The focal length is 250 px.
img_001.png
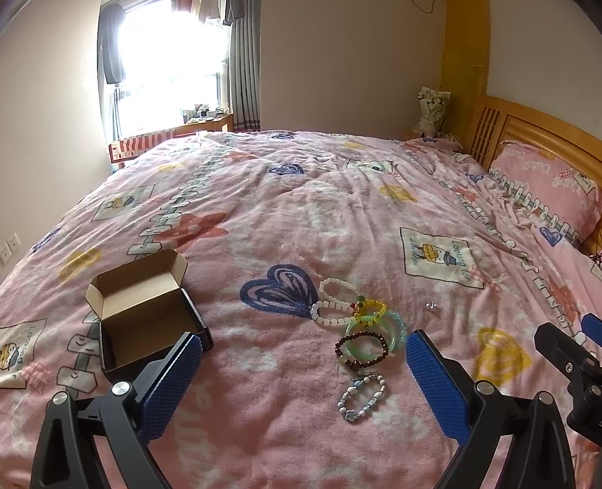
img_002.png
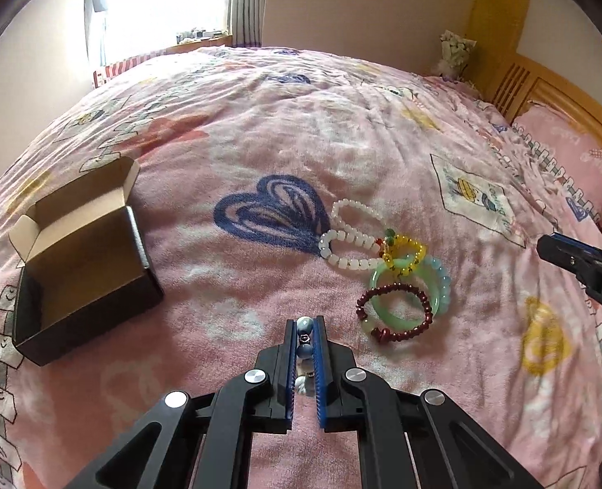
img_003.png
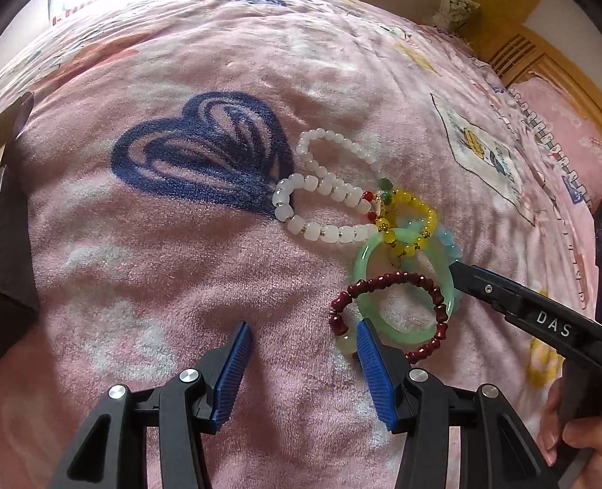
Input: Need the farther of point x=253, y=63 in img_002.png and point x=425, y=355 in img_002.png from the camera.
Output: Point x=253, y=63 in img_002.png.
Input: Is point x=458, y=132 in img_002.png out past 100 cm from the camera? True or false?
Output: False.
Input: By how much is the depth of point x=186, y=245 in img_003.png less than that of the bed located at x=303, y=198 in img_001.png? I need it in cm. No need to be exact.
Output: 55 cm.
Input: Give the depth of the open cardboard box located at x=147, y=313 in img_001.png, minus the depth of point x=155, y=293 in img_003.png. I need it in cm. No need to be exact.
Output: 21 cm.
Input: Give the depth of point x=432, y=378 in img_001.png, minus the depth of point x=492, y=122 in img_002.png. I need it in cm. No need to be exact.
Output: -74 cm.
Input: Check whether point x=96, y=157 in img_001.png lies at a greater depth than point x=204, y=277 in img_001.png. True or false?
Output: True.
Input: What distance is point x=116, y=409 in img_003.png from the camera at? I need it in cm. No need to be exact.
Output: 5 cm.
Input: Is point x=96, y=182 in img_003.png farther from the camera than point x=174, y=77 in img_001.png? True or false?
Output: False.
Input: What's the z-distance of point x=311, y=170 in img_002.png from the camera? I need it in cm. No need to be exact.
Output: 32 cm.
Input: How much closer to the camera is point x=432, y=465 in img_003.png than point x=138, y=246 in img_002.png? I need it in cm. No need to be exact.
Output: 14 cm.
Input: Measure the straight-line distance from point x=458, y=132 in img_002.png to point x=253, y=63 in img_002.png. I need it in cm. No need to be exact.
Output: 72 cm.
